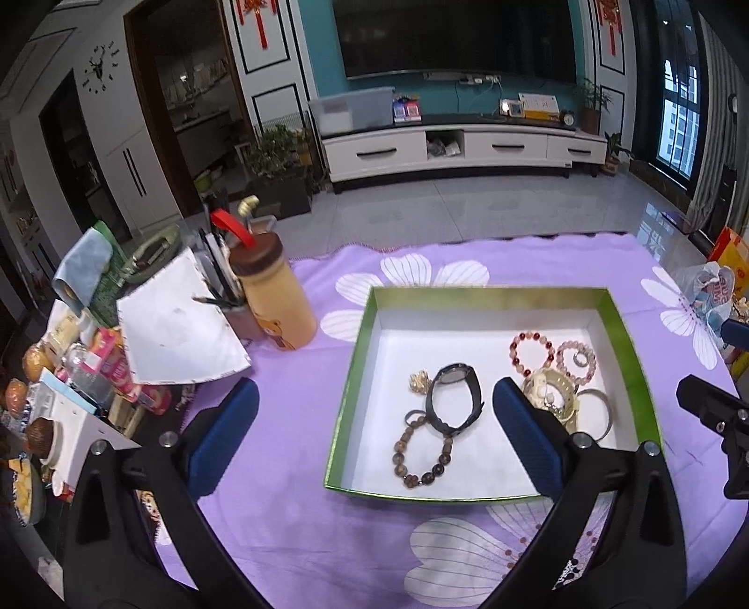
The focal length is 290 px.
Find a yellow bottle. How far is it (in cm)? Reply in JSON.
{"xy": [276, 305], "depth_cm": 30.8}
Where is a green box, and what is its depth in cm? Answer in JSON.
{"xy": [352, 389], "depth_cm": 23.5}
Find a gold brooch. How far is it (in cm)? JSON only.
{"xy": [420, 381], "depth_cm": 28.3}
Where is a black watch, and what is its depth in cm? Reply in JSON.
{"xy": [454, 398], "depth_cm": 27.3}
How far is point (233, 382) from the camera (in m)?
0.319
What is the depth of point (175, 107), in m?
2.373
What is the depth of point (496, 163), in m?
1.585
